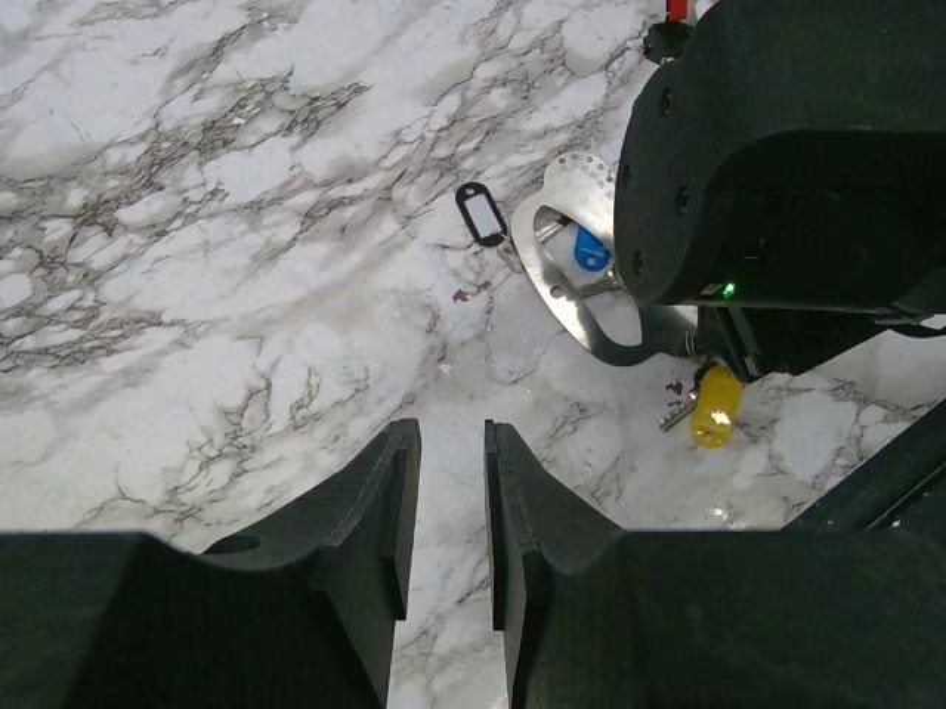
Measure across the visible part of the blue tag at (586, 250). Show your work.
Actual size ~ 2.5 cm
Edges: (576, 240), (604, 268)
Size in pixels = sqrt((604 - 576)**2 + (268 - 240)**2) = 40 px
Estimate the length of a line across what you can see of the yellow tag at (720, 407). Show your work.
Actual size ~ 2.1 cm
Edges: (698, 402), (736, 411)
Size in pixels = sqrt((736 - 698)**2 + (411 - 402)**2) = 39 px
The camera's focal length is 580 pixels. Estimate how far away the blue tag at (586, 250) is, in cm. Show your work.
Depth = focal length * actual size / size in pixels = 580 * 2.5 / 40 = 36.2 cm
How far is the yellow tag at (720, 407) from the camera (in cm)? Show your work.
Depth = focal length * actual size / size in pixels = 580 * 2.1 / 39 = 31.2 cm
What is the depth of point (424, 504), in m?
0.309
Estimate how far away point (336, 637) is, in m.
0.071
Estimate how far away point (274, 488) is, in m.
0.310
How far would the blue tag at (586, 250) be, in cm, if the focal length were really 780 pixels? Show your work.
Depth = focal length * actual size / size in pixels = 780 * 2.5 / 40 = 48.8 cm
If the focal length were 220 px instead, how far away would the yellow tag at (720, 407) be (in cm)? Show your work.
Depth = focal length * actual size / size in pixels = 220 * 2.1 / 39 = 11.8 cm
